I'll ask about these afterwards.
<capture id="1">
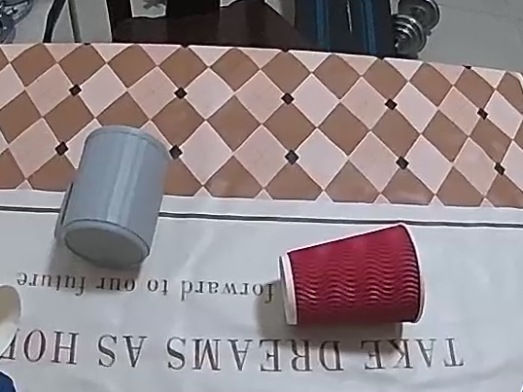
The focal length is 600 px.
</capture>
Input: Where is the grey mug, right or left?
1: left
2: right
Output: 1: left
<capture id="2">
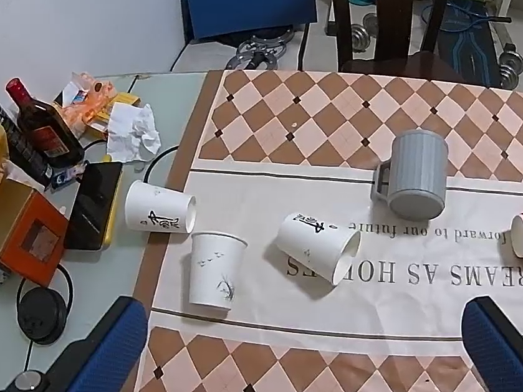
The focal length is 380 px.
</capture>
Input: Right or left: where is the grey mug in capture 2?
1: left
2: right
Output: 2: right
